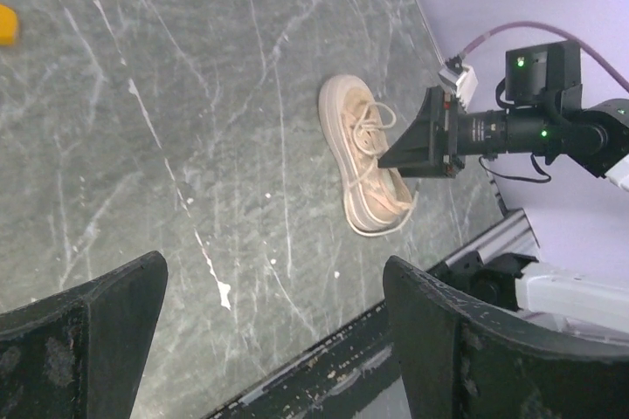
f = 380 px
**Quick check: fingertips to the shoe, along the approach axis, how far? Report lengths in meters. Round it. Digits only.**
0.29

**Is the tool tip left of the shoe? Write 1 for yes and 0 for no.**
1

